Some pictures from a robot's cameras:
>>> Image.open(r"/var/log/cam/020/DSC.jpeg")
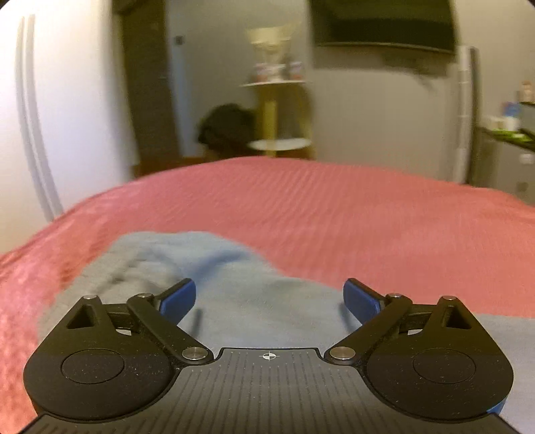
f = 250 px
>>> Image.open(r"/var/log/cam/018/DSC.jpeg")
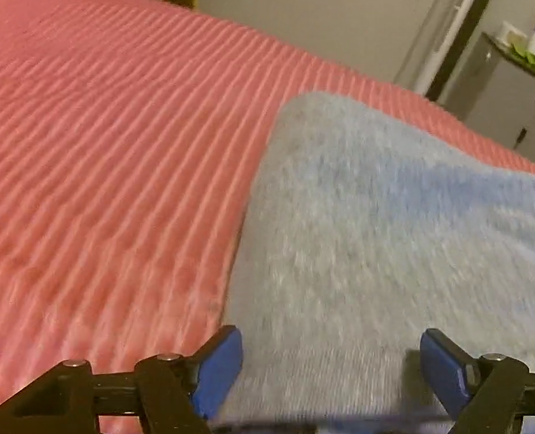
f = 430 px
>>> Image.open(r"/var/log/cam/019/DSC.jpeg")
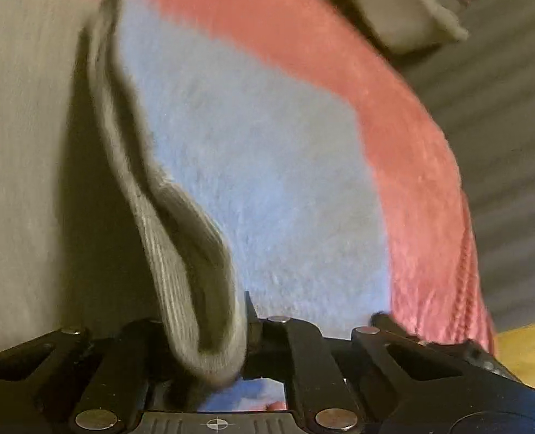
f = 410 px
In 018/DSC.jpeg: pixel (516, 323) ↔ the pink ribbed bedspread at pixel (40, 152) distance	0.29 metres
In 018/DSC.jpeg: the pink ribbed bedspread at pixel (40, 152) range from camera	0.26 metres
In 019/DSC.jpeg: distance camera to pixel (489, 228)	1.48 metres
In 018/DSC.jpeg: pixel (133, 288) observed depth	0.21 metres
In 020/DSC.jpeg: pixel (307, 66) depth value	1.65 metres
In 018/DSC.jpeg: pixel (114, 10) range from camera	0.50 metres
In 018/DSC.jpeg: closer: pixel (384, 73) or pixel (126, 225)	Pixel (126, 225)
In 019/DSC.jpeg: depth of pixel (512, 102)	1.51 metres
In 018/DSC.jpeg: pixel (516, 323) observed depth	0.17 metres
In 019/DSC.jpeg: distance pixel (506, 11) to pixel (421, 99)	0.68 metres
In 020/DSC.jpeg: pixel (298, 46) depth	1.60 metres
